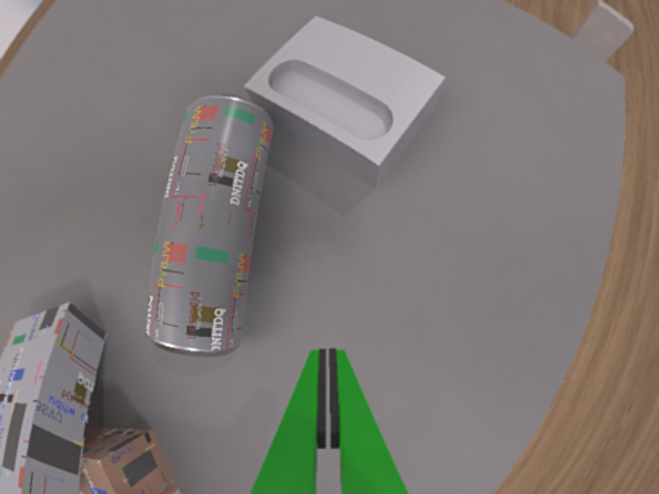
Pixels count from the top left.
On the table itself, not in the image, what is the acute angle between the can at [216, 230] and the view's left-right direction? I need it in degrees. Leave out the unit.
83

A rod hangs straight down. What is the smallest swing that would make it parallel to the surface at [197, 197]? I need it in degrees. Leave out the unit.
76

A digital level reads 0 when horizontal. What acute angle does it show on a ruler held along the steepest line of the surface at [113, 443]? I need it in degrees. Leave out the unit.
90

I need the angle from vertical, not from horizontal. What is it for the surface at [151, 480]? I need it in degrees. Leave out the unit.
0

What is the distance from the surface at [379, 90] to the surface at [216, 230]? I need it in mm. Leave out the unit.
109

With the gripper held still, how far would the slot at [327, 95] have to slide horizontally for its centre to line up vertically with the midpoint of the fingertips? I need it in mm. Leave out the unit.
122

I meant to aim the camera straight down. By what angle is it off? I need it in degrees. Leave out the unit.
9

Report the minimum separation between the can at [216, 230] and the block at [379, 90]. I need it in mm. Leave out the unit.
4

